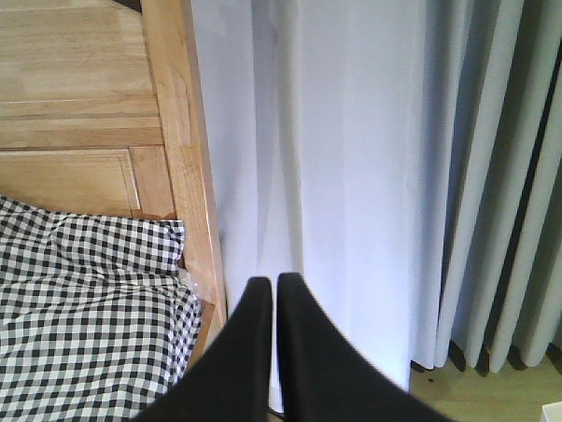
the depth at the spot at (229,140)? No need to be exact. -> About 905 mm.
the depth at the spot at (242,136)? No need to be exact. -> About 907 mm.
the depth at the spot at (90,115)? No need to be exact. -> About 768 mm.
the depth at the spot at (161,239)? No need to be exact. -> About 840 mm.
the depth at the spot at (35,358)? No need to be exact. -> About 650 mm.
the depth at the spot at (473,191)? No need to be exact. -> About 1003 mm.
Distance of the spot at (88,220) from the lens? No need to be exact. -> About 838 mm.
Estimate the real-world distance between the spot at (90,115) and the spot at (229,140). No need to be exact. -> About 258 mm.
